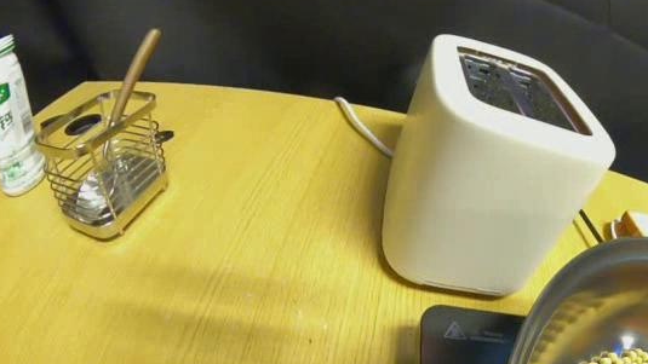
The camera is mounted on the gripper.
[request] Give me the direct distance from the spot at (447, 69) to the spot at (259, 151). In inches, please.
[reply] 9.5 inches
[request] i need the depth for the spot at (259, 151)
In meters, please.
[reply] 0.437 meters
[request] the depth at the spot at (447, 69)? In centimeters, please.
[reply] 26.0 centimeters
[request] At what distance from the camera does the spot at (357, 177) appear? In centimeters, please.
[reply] 41.0 centimeters
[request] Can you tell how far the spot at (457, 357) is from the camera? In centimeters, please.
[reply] 17.5 centimeters
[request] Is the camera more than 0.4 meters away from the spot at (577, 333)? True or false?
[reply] false
